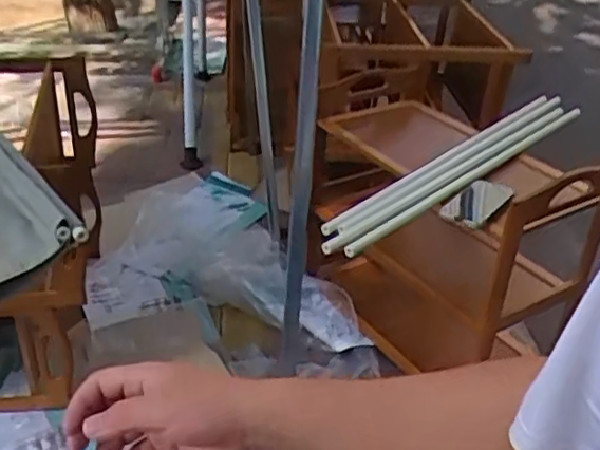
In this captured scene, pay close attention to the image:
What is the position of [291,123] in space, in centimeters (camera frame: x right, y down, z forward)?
(-2.6, -28.8, 193.1)

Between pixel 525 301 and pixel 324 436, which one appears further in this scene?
pixel 525 301

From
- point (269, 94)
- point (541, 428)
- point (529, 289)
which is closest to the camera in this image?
point (541, 428)

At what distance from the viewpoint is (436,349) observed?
1.486 meters

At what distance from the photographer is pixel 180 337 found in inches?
57.82

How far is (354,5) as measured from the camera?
2207 millimetres

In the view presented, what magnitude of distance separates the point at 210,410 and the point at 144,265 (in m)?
1.220

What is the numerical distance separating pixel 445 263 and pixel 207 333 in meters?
0.518

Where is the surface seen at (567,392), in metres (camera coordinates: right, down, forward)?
(0.167, 0.105, 0.436)

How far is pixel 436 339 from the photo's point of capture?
1476mm

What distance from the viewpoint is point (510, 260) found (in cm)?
107.1

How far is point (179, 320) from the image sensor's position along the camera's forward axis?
1493mm

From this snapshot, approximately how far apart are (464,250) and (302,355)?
15.53 inches

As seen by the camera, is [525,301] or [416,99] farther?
[416,99]

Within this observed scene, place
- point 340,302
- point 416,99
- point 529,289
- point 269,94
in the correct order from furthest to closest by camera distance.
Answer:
point 269,94, point 416,99, point 340,302, point 529,289

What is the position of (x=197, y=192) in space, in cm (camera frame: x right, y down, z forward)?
(-29.6, -9.3, 194.6)

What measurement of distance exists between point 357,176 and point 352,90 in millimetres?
220

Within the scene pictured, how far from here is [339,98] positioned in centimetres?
142.6

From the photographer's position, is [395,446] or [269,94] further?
[269,94]

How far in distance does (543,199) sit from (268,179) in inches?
35.57

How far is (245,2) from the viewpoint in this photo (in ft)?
5.648

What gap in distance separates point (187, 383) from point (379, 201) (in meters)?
0.647

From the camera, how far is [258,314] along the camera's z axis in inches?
57.04
